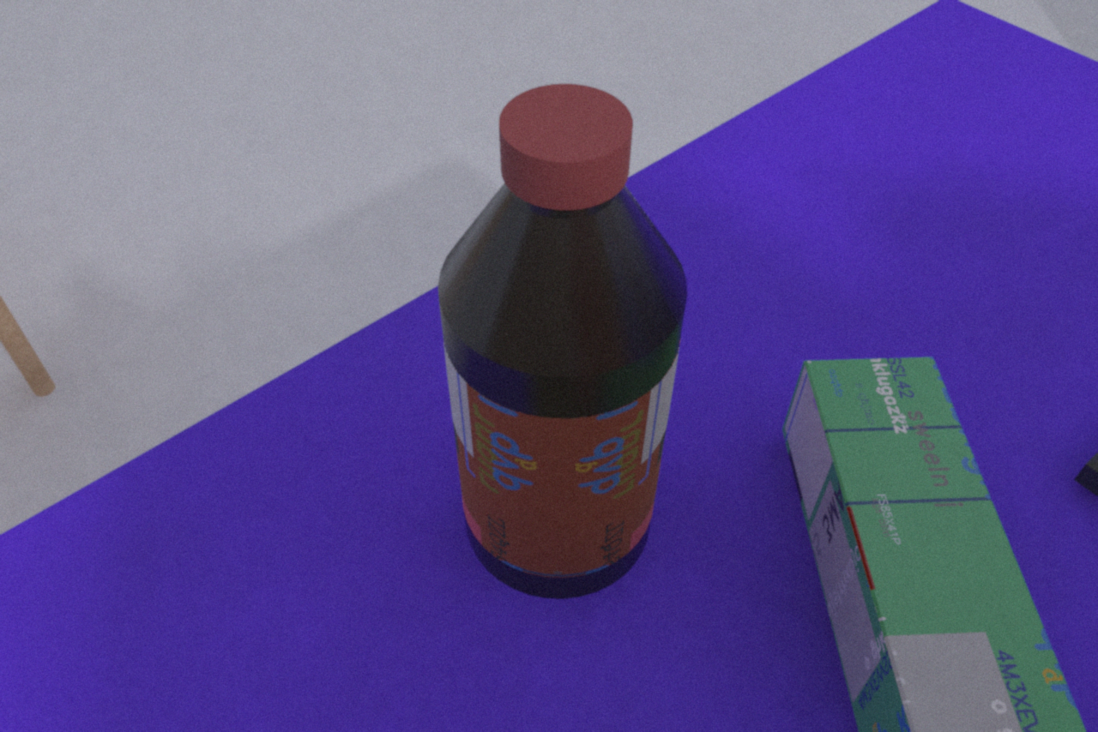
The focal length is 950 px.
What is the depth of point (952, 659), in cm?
25.6
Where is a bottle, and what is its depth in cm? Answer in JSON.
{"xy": [561, 350], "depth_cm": 22.6}
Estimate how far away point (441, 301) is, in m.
0.243
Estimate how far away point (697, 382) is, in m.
0.376
